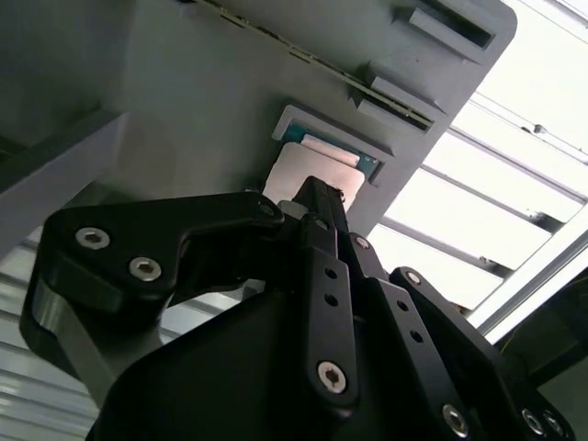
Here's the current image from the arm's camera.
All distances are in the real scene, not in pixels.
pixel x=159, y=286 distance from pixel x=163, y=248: 0.011 m
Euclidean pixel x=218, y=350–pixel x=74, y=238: 0.035 m
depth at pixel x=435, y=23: 0.130 m
